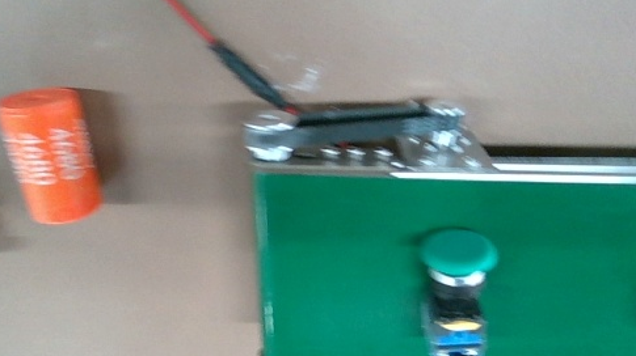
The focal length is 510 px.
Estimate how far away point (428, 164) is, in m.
0.280
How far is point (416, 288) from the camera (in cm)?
31.2
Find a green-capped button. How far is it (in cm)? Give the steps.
Position in the image: (453, 251)
Edges: (421, 252), (496, 252)
Apparent span = 496 - 421 = 75 px
Actual span ≈ 4.2 cm
Depth = focal length * actual span / apparent span = 510 * 4.2 / 75 = 28.6 cm
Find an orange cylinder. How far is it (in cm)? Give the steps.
Position in the image: (41, 121)
Edges: (33, 90), (66, 221)
Apparent span = sqrt((66 - 33)^2 + (221 - 90)^2) = 135 px
Actual span ≈ 8.6 cm
Depth = focal length * actual span / apparent span = 510 * 8.6 / 135 = 32.5 cm
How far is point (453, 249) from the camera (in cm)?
29.1
